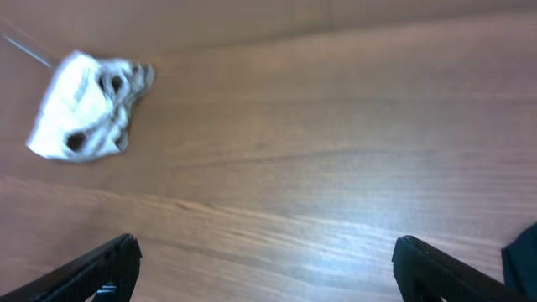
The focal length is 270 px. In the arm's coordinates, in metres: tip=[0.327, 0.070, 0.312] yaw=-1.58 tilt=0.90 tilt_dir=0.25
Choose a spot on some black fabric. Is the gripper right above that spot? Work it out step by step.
Black fabric: pixel (518, 252)
Going straight down, the gripper lands at: (336, 268)
Gap right in the picture ≈ 0.211 m
Gap up in the picture ≈ 0.018 m
Picture right, in the arm's axes = (cos(yaw), sin(yaw)) = (cos(-1.58), sin(-1.58)) = (-0.009, -1.000)
Picture up, in the arm's axes = (-sin(yaw), cos(yaw)) = (1.000, -0.009)
Move = gap right * picture right + gap up * picture up = 0.211 * (-0.009, -1.000) + 0.018 * (1.000, -0.009) = (0.016, -0.211) m
New position = tip + move = (0.327, 0.070) + (0.016, -0.211) = (0.343, -0.141) m
Length of the move = sqrt(0.016^2 + (-0.211)^2) = 0.212 m
Lined up (within 0.02 m)? 0.212 >= 0.02, so no
